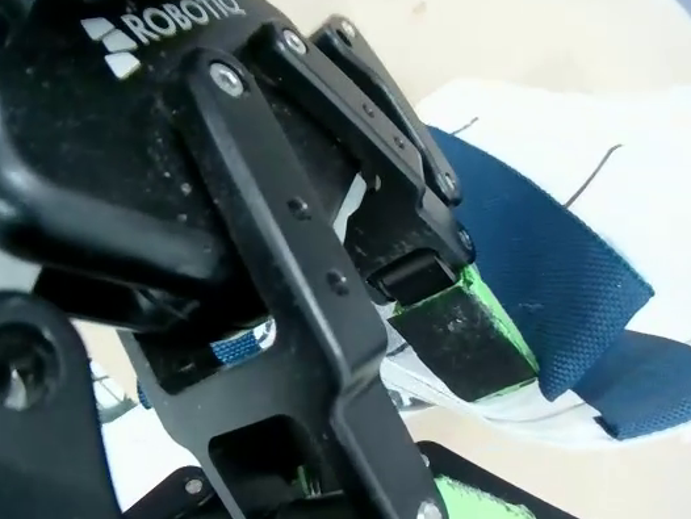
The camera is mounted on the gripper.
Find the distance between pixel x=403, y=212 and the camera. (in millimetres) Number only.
112
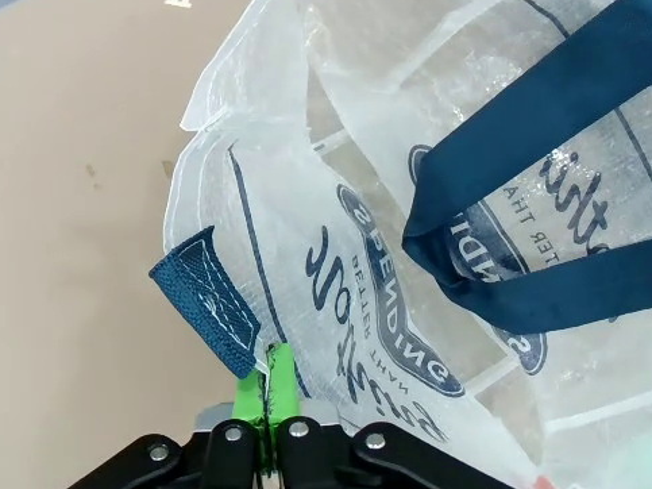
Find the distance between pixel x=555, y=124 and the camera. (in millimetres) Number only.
184
